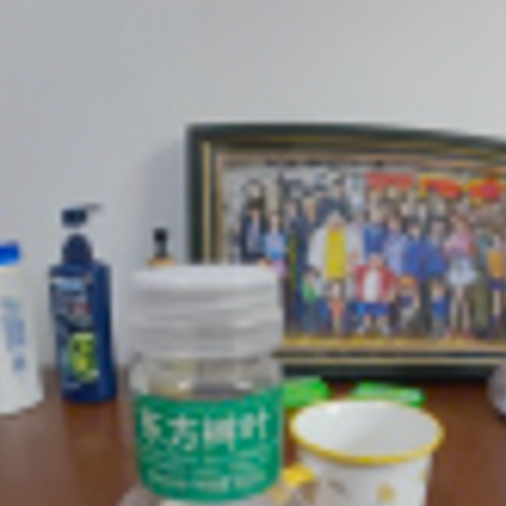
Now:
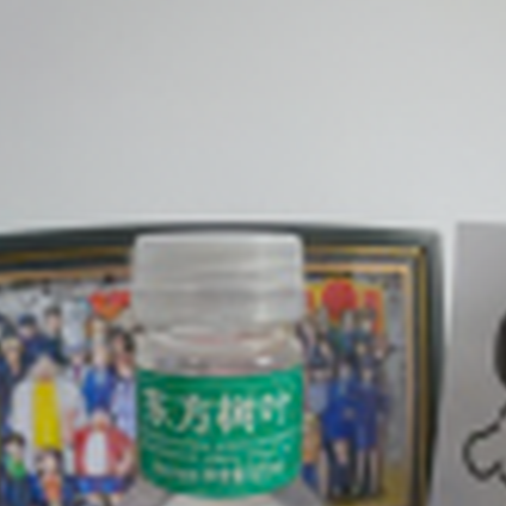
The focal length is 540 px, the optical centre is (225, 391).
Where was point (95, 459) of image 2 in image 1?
[371, 289]
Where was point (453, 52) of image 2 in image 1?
out of view
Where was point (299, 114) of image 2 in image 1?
[493, 65]
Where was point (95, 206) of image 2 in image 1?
[359, 115]
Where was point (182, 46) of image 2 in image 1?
[410, 9]
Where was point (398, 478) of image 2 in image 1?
out of view
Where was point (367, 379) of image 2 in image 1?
out of view
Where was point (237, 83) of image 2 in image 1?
[451, 39]
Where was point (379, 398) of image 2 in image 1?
out of view
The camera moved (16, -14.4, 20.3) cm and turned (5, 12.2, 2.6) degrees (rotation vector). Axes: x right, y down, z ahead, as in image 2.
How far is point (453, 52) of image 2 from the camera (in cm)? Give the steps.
In image 1: out of view, so can't triangulate
Depth: about 55.6 cm
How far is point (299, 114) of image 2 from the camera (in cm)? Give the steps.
In image 1: (493, 65)
Lens distortion: too large to triangulate
Depth: about 55.0 cm
